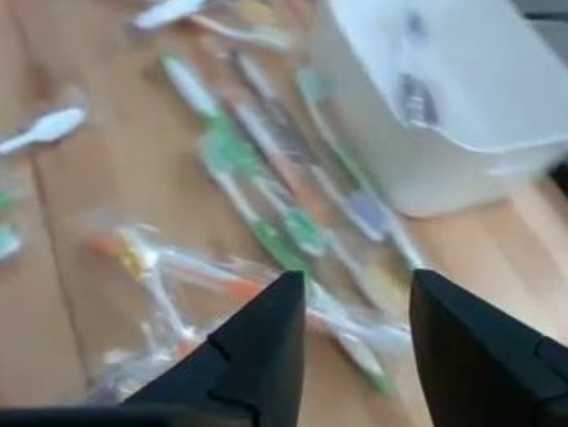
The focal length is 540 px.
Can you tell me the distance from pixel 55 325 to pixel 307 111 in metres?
0.211

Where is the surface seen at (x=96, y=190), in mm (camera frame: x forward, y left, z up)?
(305, 104, 13)

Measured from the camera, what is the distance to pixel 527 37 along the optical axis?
37.2 centimetres

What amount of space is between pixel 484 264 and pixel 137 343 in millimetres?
219

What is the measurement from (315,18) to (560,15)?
7.984 feet

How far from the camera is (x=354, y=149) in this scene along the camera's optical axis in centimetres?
36.6

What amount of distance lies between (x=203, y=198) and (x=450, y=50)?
250 millimetres

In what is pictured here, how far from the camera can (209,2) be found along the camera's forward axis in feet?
1.320

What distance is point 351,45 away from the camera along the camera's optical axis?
0.345 meters

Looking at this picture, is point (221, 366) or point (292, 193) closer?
point (221, 366)

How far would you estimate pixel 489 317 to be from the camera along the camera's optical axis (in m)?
0.081

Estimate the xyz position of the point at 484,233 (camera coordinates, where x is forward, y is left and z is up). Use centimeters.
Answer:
(35.9, -13.8, -1.3)

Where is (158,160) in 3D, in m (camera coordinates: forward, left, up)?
(0.326, 0.074, 0.032)

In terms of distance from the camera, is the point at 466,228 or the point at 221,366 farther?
the point at 466,228

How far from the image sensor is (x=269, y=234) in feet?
1.024

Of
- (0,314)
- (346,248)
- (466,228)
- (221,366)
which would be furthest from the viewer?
(466,228)

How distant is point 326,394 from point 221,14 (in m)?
0.287

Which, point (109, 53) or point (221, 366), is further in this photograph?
point (109, 53)

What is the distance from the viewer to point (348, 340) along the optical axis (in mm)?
283

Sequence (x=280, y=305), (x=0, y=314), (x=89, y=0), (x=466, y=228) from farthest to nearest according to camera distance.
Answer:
(x=89, y=0)
(x=466, y=228)
(x=0, y=314)
(x=280, y=305)

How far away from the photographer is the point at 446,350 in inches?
3.21

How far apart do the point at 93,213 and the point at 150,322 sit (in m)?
0.070

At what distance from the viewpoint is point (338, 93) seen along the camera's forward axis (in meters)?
0.372
